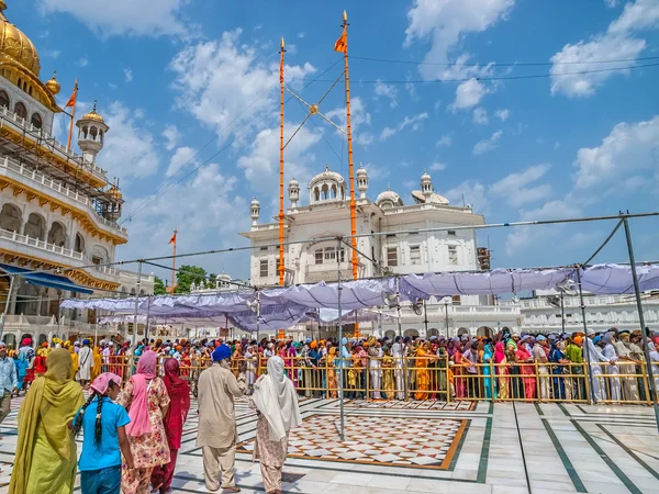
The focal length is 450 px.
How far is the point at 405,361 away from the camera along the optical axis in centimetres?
1146

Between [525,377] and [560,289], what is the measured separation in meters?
2.20

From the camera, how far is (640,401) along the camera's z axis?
965cm

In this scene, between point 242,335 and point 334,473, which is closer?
point 334,473

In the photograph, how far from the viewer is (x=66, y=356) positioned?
10.4 ft

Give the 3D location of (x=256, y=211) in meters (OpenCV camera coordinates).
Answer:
(-6.38, -3.12, 39.31)

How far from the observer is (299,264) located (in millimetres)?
35750

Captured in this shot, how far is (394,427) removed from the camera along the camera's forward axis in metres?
7.80

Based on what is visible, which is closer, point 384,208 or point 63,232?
point 63,232

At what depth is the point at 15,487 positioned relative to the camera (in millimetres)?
2922

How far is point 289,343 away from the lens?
49.3 feet

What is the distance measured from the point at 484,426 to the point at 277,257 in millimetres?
30760

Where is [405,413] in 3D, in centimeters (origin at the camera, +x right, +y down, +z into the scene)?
(157, 343, 928)

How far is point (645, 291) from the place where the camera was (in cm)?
1222

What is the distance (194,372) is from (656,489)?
11827 millimetres

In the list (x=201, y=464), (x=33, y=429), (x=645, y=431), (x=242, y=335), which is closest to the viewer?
(x=33, y=429)

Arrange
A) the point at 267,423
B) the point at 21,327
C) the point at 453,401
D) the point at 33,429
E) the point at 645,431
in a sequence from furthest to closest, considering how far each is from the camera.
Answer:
the point at 21,327 → the point at 453,401 → the point at 645,431 → the point at 267,423 → the point at 33,429

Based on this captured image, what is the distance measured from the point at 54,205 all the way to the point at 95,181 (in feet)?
23.0

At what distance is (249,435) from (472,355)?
6.24 meters

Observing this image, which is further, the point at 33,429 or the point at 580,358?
the point at 580,358

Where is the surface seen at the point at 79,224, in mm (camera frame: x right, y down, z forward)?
(-15457, -1393, 27844)

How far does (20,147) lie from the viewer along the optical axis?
2464cm

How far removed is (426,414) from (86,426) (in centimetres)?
726
